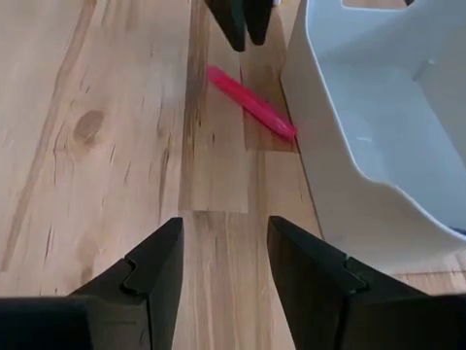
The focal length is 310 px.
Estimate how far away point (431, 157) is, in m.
0.23
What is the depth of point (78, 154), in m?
0.20
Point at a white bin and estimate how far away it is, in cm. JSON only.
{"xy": [392, 77], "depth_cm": 27.4}
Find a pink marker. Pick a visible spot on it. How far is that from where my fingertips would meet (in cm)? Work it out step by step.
Where the fingertips would meet: at (229, 229), depth ≈ 10.9 cm
Pink marker: at (261, 110), depth ≈ 23.1 cm
Ahead = object depth - fingertip depth = 23.1 - 10.9 = 12.2 cm
Right of the fingertips ≈ 3.5 cm
Down from the fingertips ≈ -6.7 cm
Straight-line distance = √(ahead² + right² + down²) = √(12.2² + 3.5² + (-6.7)²) = 14.4 cm
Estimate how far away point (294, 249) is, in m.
0.08
